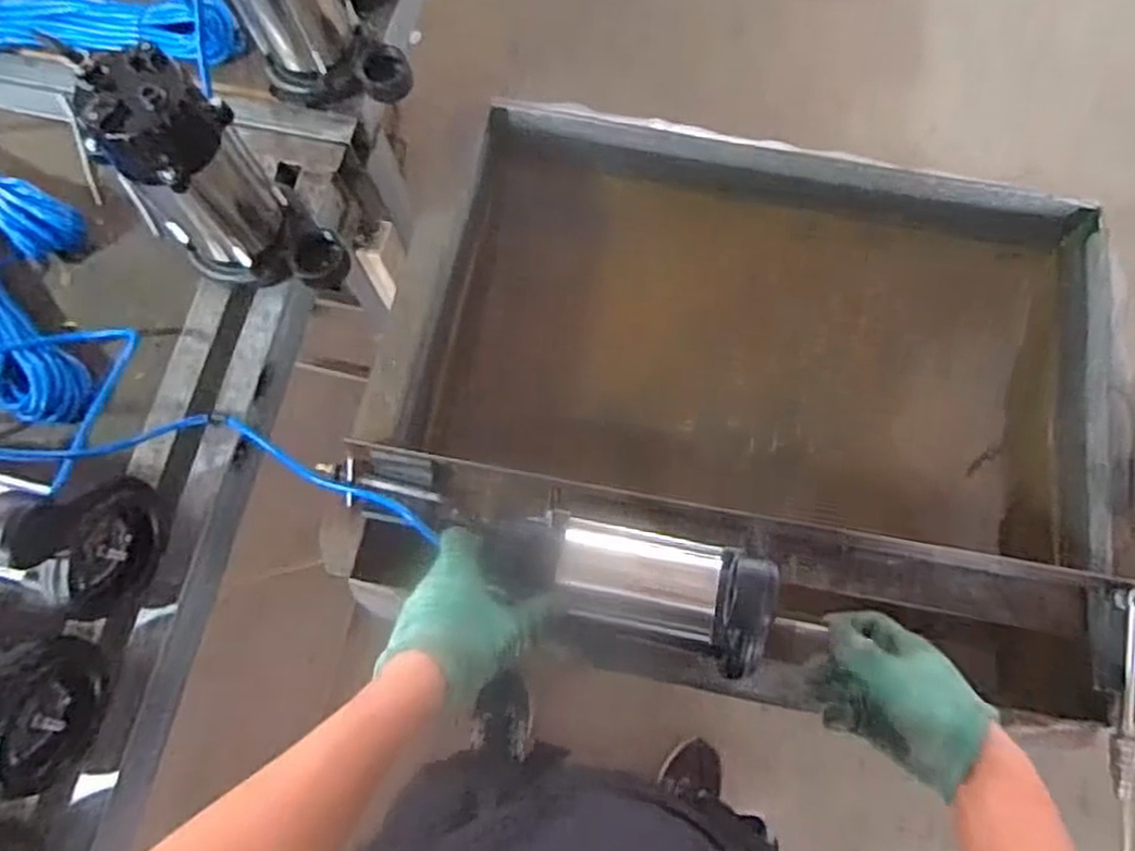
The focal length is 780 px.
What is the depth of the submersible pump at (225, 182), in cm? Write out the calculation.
Endpoints: (94, 51), (321, 288)
True span ~ 30.0 cm
Span in pixels = sqrt((321 - 94)**2 + (288 - 51)**2) = 328 px
Distance from the camera = focal length * true span / span in pixels = 780 * 30.0 / 328 = 71.3 cm
